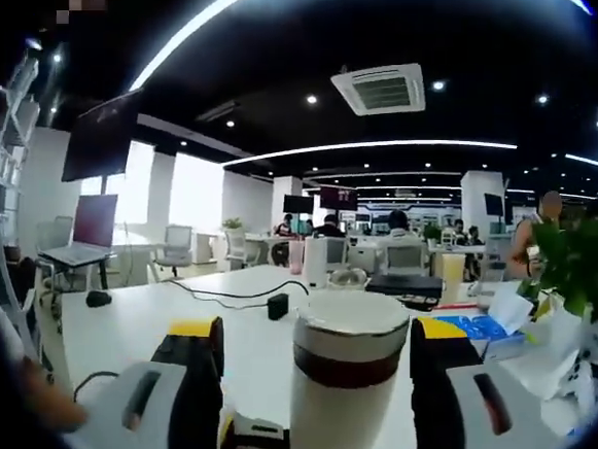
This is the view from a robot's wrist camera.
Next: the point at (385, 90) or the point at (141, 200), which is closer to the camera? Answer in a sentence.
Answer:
The point at (385, 90) is nearer the lens.
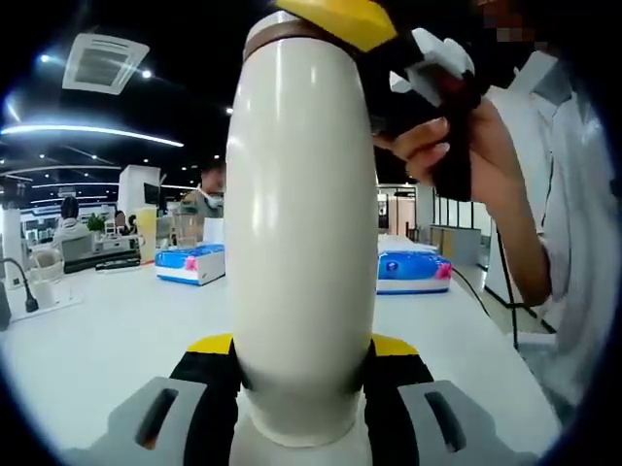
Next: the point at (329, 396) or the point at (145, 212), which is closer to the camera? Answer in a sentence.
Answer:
The point at (329, 396) is nearer the lens.
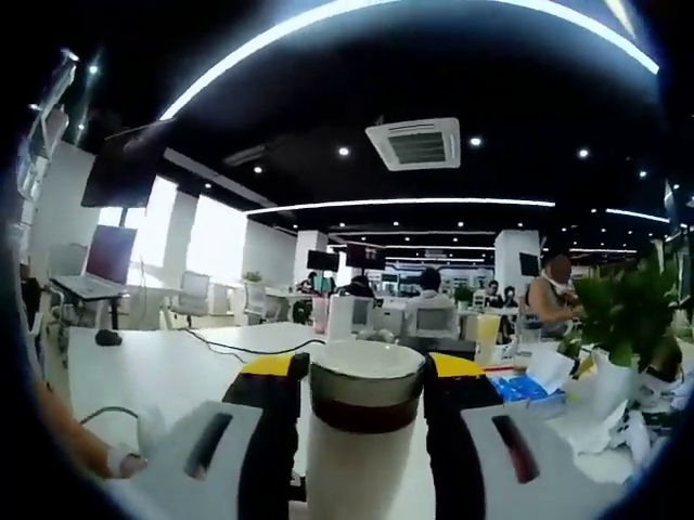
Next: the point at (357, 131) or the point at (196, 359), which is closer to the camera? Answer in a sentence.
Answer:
The point at (196, 359) is nearer the lens.
